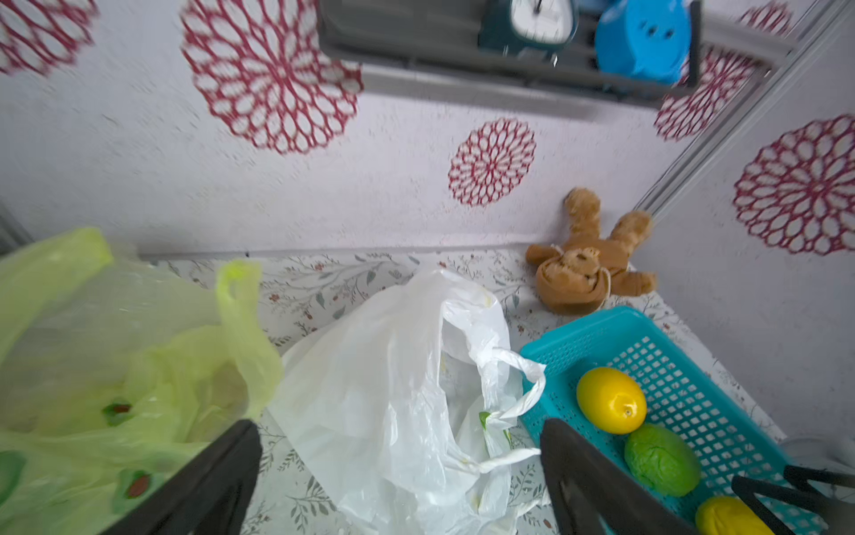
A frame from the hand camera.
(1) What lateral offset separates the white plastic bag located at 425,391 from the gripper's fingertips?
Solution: right by 1.6 cm
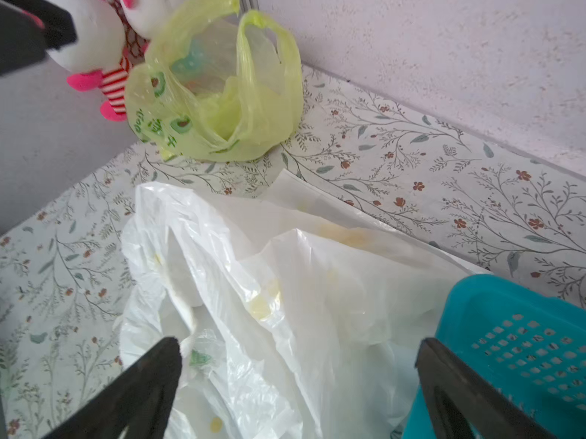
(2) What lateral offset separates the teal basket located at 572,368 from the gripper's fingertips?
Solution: right by 22.2 cm
